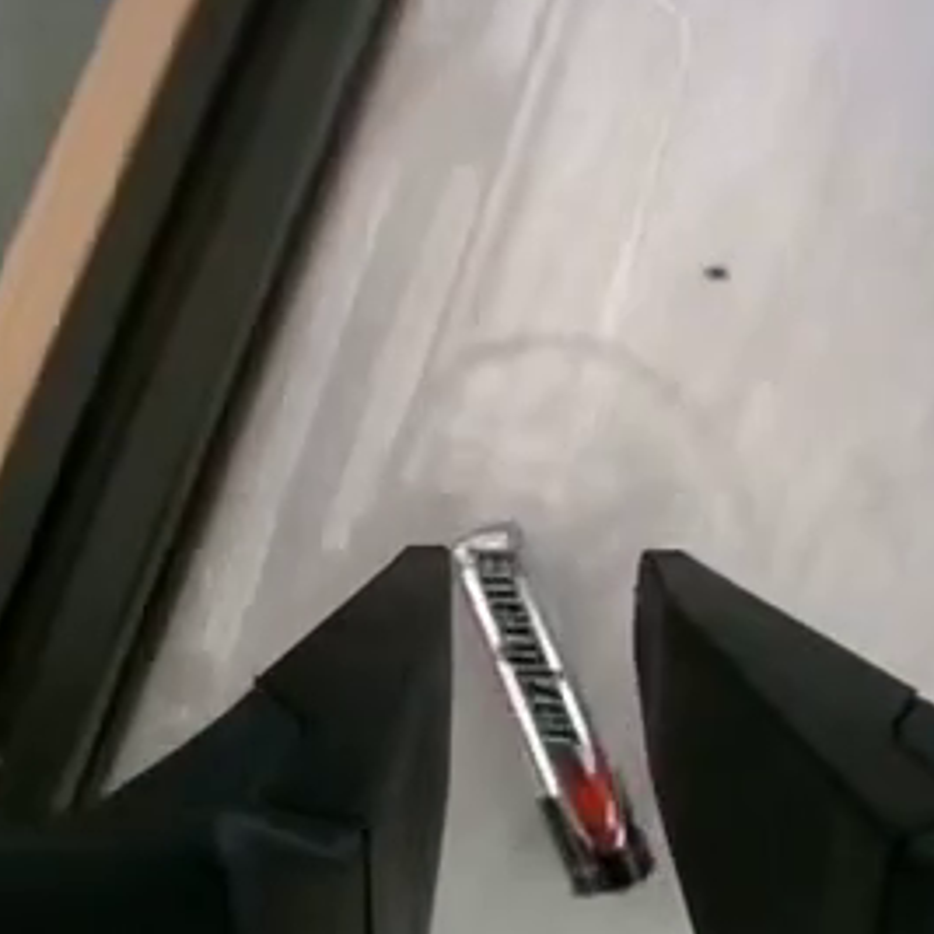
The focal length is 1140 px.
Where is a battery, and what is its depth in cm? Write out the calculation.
Pixel: (578, 785)
Endpoints: (474, 532), (618, 885)
Apparent span = √((618 - 474)² + (885 - 532)²) = 381 px
Actual span ≈ 4.5 cm
Depth = focal length · actual span / apparent span = 1140 · 4.5 / 381 = 13.5 cm
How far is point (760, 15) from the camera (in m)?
0.151
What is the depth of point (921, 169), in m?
0.148
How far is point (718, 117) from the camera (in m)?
0.149
